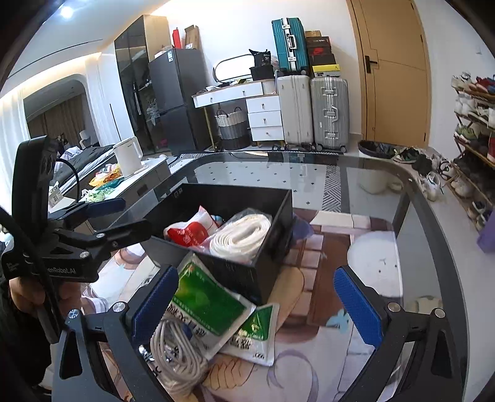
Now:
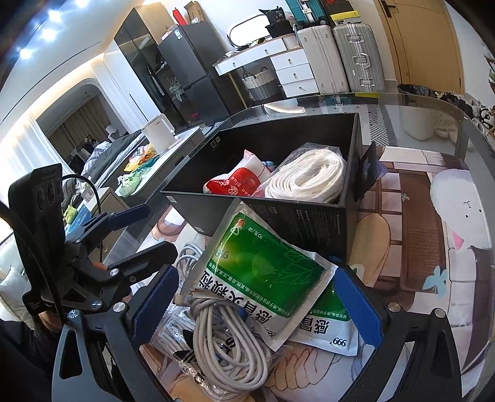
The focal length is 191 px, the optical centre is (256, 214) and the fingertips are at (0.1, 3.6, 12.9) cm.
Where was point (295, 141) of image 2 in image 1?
[241, 204]
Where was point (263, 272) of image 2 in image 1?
[203, 303]
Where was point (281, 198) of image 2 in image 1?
[219, 253]
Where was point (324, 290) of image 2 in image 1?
[245, 321]
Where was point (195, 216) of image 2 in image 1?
[154, 252]
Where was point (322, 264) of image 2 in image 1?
[244, 303]
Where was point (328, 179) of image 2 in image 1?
[257, 240]
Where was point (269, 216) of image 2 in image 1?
[209, 265]
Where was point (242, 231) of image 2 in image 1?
[192, 273]
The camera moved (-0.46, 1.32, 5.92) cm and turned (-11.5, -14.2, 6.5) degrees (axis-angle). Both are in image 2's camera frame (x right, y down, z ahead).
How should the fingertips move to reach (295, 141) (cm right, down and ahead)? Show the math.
In image 1: (241, 204)
Lens distortion: too large to triangulate
Estimated depth ≈ 19.4 cm
Right of the camera ≈ 4.3 cm
Down from the camera ≈ -7.9 cm
From the fingertips = (right, down, depth) - fingertips = (4.3, -7.9, 19.4) - (0.1, 3.6, 12.9) = (4.2, -11.5, 6.5) cm
Would closing now pinch that exact spot? no
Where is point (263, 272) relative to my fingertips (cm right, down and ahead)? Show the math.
In image 1: (203, 303)
Lens distortion: too large to triangulate
Estimated depth ≈ 10.7 cm
Right of the camera ≈ 0.4 cm
Down from the camera ≈ 3.4 cm
From the fingertips = (right, down, depth) - fingertips = (0.4, 3.4, 10.7) - (0.1, 3.6, 12.9) = (0.3, -0.2, -2.2) cm
Would closing now pinch that exact spot? yes
